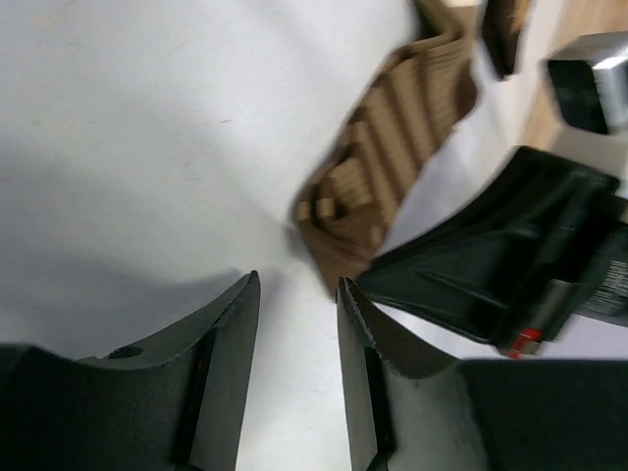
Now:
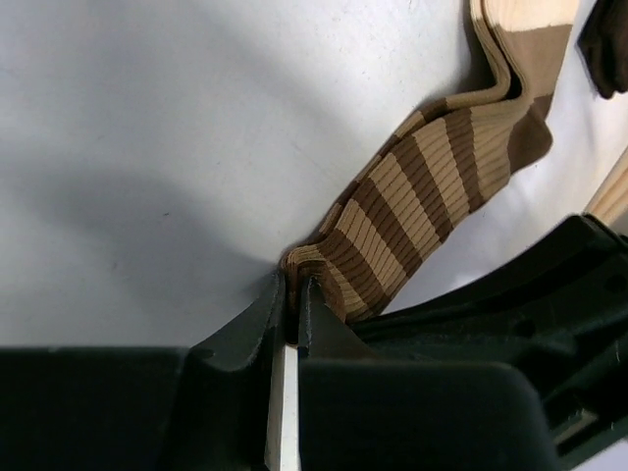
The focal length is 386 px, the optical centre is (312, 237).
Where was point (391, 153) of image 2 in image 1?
[372, 92]
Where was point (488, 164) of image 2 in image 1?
[441, 109]
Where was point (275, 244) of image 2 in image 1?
[297, 161]
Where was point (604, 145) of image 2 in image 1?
[507, 124]
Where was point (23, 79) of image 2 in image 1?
out of view
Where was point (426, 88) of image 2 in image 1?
[389, 44]
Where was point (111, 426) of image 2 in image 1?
on the gripper
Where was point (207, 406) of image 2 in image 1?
on the gripper
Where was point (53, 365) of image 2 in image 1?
on the gripper
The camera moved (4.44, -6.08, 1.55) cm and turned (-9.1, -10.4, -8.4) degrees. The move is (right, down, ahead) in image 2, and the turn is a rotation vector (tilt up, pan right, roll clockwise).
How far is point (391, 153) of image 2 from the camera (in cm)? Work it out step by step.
Match in image 1: (372, 92)
Lens distortion: small
Corrected for the turn = (372, 92) rotated by (9.1, 10.4, 8.4) degrees = (483, 24)
Disparity in y = 24 - 153 = -129 px
Pixels from centre = 24 - 237 = -213 px
Depth = (focal length × move down - pixels from centre × move ahead) / disparity = (386 × (-6.08) - (-213) × 1.55) / (-129) = (-2346.88 - (-330.15)) / (-129) = -2016.73 / (-129) = 15.6 cm
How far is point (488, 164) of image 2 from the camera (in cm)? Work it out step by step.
Match in image 1: (441, 109)
Lens distortion: small
Corrected for the turn = (441, 109) rotated by (9.1, 10.4, 8.4) degrees = (563, 51)
Disparity in y = 51 - 164 = -113 px
Pixels from centre = 51 - 237 = -186 px
Depth = (focal length × move down - pixels from centre × move ahead) / disparity = (386 × (-6.08) - (-186) × 1.55) / (-113) = (-2346.88 - (-288.3)) / (-113) = -2058.58 / (-113) = 18.2 cm
